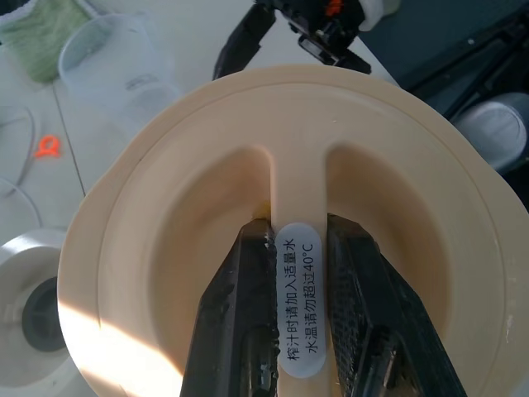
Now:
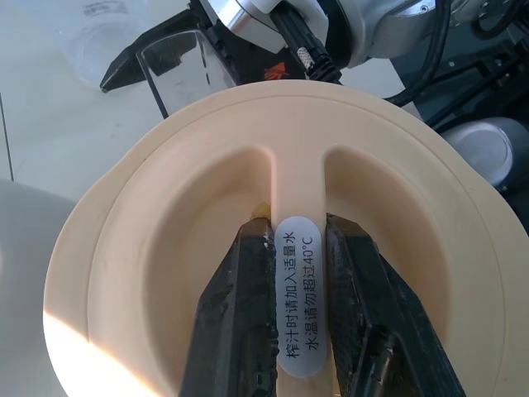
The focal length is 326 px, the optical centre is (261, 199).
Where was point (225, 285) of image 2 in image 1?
on the gripper
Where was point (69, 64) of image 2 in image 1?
[122, 132]
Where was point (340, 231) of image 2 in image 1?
on the gripper
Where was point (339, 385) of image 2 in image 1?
on the gripper
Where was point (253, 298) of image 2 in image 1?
on the gripper
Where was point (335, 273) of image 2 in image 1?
on the gripper
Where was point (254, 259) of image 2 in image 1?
on the gripper
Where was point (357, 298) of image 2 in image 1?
on the gripper
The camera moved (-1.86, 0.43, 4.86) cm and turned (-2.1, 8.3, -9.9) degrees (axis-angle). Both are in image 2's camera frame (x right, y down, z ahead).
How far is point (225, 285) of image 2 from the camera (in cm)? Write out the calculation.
In image 1: it moves with the camera, so can't triangulate
Depth by eye ~ 6.7 cm
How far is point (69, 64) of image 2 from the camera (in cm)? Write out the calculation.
In image 1: (122, 132)
Lens distortion: small
With the camera's turn undone = (122, 132) rotated by (2.1, -8.3, 9.9) degrees = (77, 85)
Parallax in y = 85 - 64 = 21 px
Pixels from centre = 85 - 199 = -114 px
Depth = (focal length * move down - pixels from centre * move ahead) / parallax = (326 * 0.43 - (-114) * 4.86) / 21 = (140.18 - (-554.04)) / 21 = 694.22 / 21 = 33.1 cm
